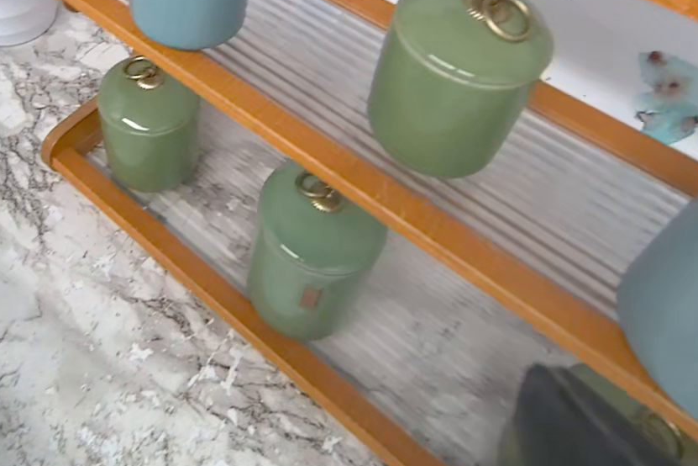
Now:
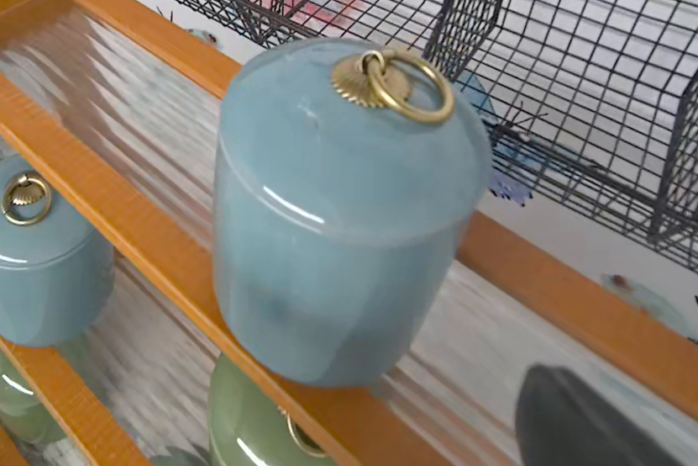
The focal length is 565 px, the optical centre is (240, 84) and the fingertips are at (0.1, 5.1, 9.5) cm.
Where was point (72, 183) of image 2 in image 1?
out of view
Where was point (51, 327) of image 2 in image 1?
[206, 24]
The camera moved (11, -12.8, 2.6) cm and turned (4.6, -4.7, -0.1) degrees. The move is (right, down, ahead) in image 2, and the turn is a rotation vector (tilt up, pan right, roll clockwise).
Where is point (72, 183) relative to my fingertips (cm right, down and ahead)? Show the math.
In image 1: out of view, so can't triangulate
Depth by eye: about 23.3 cm
Right of the camera: about -6.9 cm
Down from the camera: about 3.8 cm
From the fingertips = (right, down, depth) - fingertips = (-6.9, 3.8, 23.3) - (0.1, 5.1, 9.5) = (-7.0, -1.3, 13.8) cm
Is that point where the fingertips would close? no
